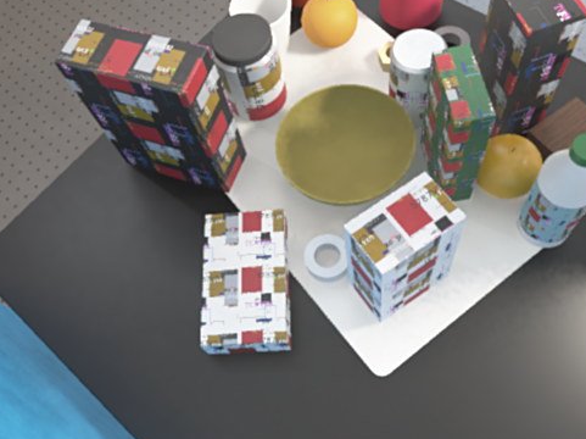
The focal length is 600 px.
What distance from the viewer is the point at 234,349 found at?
0.69m

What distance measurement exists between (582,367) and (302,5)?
0.63m

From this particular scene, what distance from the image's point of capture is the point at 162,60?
24.56 inches

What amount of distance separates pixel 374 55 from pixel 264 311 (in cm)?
41.3

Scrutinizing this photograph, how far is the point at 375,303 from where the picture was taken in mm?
655

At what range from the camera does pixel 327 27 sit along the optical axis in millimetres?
821

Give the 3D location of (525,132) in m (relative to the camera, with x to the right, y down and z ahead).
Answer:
(0.298, -0.112, 0.781)

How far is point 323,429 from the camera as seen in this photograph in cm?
66.1

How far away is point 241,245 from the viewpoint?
28.33 inches

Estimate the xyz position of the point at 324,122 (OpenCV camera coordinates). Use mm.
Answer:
(42, -130, 807)

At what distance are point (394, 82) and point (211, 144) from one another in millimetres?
236

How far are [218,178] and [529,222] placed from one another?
0.37 metres

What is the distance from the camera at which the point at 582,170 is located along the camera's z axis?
1.911 ft

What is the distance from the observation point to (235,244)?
721 millimetres
